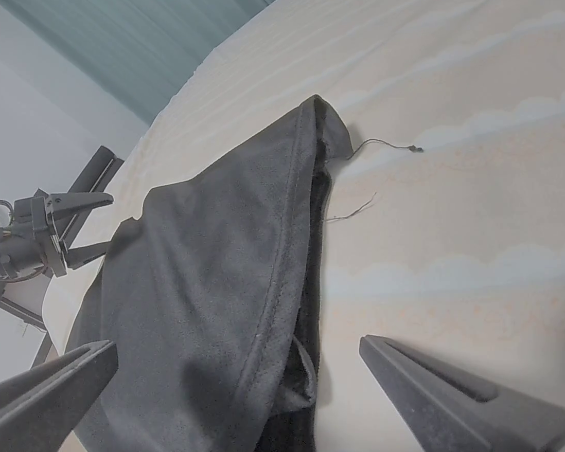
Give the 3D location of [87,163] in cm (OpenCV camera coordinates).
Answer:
(-173.4, -55.6, 195.3)

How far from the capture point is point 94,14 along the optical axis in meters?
1.27

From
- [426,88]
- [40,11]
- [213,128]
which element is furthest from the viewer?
[40,11]

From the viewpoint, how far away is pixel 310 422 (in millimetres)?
94

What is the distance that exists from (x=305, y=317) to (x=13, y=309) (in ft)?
8.26

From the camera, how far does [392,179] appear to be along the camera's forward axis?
0.14 meters

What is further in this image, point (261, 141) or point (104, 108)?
point (104, 108)

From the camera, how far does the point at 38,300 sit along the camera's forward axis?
1.53 metres

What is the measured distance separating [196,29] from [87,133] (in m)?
1.28

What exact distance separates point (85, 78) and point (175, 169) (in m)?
2.38

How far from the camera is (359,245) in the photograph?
13.3 cm

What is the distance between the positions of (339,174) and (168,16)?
1.90 meters

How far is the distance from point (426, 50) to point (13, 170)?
264.3cm

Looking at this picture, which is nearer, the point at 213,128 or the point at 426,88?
the point at 426,88

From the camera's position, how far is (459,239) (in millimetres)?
104

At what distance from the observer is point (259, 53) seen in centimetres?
49.0

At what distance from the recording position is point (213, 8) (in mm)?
1272

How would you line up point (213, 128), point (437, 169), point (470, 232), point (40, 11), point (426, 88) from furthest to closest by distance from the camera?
point (40, 11), point (213, 128), point (426, 88), point (437, 169), point (470, 232)

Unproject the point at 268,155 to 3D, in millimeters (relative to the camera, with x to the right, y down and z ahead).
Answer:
(-8, -45, 167)

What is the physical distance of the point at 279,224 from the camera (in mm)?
140

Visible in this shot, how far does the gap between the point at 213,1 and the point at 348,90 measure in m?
1.64

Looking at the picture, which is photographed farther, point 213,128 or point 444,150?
point 213,128

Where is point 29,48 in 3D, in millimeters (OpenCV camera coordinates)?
(-2059, -1510, 1305)
